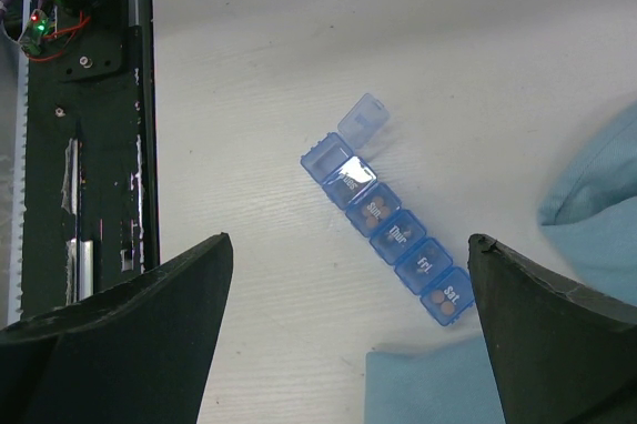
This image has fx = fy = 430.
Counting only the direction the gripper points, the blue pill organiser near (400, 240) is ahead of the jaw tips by 9.5 centimetres.
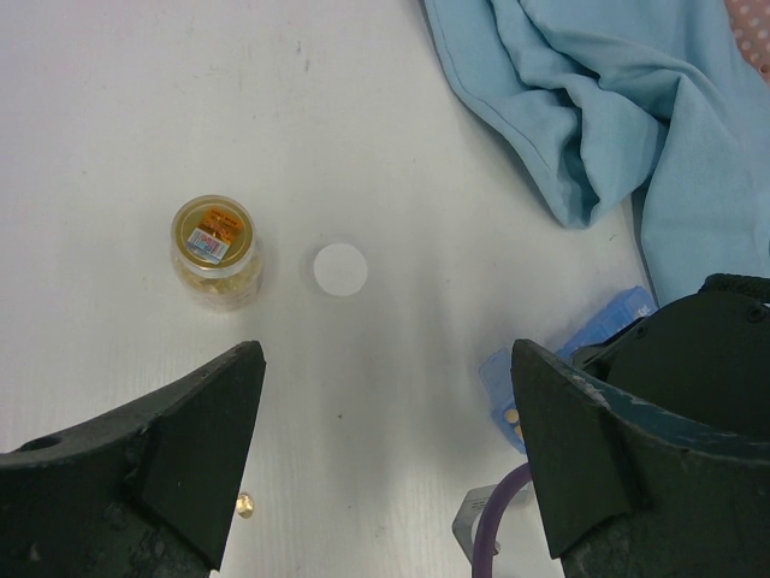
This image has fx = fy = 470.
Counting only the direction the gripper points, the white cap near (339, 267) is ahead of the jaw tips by 14.8 centimetres.
